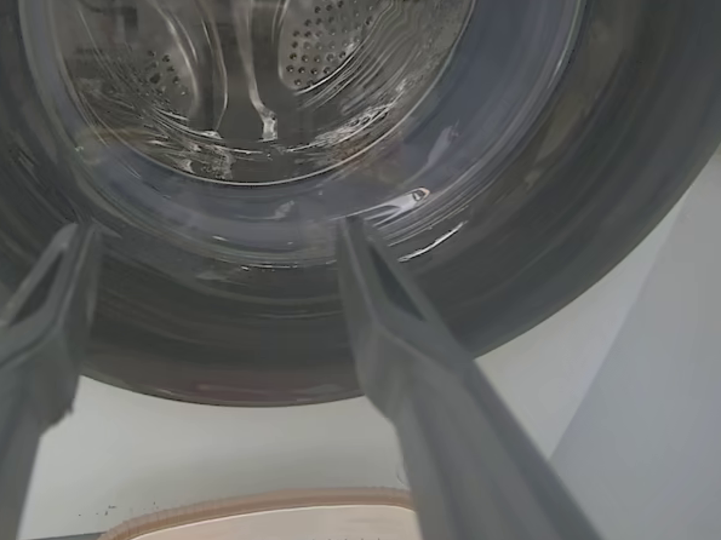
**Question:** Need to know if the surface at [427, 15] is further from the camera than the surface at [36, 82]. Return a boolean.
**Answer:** True

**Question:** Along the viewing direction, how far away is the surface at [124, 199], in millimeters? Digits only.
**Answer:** 344

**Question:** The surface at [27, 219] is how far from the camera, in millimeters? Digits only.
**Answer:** 295

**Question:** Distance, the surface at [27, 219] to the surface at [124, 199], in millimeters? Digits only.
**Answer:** 62

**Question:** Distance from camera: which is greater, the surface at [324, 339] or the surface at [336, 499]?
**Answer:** surface at [336, 499]

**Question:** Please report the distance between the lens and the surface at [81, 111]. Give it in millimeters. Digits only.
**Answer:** 310

